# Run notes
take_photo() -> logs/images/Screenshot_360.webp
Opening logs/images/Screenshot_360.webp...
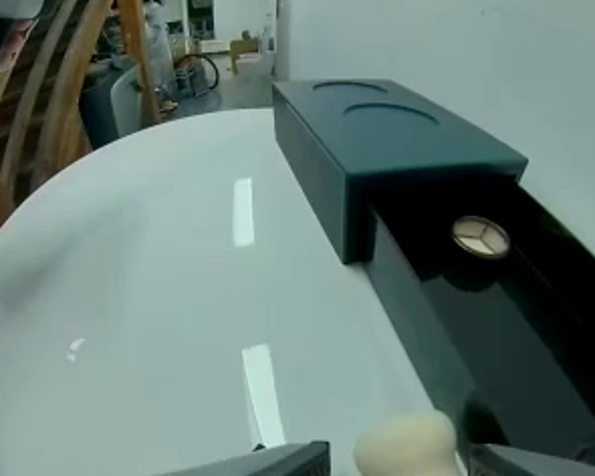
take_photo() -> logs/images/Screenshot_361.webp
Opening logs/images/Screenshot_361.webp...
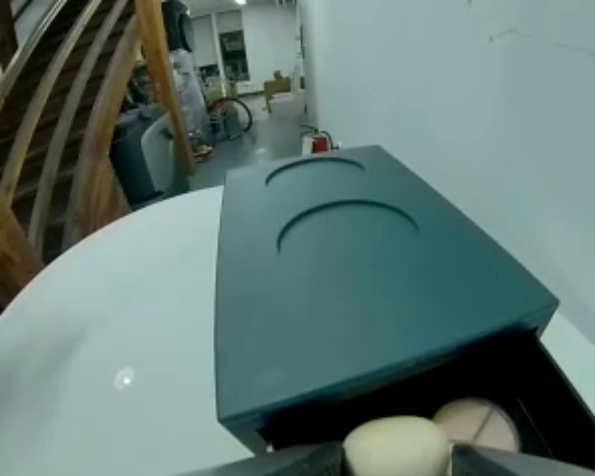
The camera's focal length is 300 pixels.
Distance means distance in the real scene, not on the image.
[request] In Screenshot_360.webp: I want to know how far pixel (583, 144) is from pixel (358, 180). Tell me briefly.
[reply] Somewhere around 23.1 centimeters.
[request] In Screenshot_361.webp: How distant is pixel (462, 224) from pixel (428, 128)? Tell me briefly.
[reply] Approximately 31.7 centimeters.
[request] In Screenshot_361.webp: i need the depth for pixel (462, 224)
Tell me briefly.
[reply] Looks like 17.0 centimeters.
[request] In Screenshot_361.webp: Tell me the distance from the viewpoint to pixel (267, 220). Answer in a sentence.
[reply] It's about 21.2 centimeters away.
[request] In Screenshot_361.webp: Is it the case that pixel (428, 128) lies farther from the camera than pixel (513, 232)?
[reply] Yes.
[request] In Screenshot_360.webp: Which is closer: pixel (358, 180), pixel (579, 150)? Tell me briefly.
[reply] pixel (358, 180)
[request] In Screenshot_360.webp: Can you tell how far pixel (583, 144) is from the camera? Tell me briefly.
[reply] Approximately 20.0 centimeters.
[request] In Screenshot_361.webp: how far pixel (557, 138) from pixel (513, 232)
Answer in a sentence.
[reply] That's roughly 10.5 centimeters.
